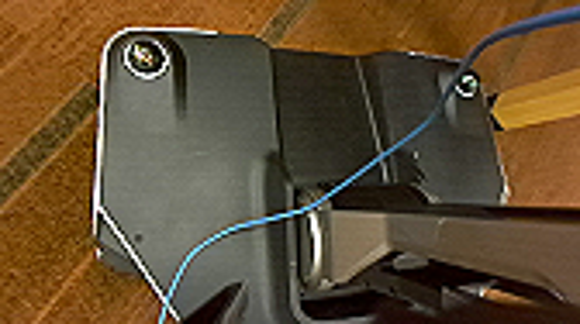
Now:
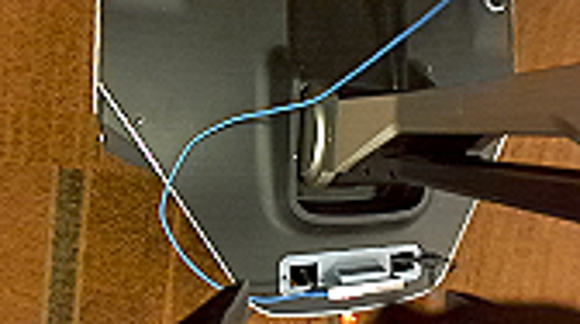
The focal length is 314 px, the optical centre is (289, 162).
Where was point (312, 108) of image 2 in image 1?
[307, 214]
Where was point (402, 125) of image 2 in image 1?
[394, 244]
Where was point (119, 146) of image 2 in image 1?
[115, 263]
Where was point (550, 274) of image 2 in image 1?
out of view
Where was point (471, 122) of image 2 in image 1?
[462, 255]
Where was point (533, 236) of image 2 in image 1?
hidden
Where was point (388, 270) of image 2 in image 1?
out of view
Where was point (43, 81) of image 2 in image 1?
[42, 188]
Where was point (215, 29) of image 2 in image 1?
[211, 141]
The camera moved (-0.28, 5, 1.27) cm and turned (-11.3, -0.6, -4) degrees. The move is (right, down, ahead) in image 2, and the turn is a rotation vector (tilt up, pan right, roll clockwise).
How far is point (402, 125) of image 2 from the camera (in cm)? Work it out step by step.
Match in image 1: (394, 244)
Lens distortion: small
With the camera's turn undone = (394, 244) rotated by (11.3, 0.6, 4) degrees = (390, 187)
Parallax in y = 187 - 125 = 62 px
Pixels from centre = 187 - 162 = 25 px
Depth = (focal length * move down - pixels from centre * move ahead) / parallax = (314 * 5 - 25 * 1.27) / 62 = (1570 - 31.75) / 62 = 1538.25 / 62 = 24.8 cm
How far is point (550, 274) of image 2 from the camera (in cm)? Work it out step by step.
Match in image 1: out of view, so can't triangulate
Depth ~ 103.3 cm
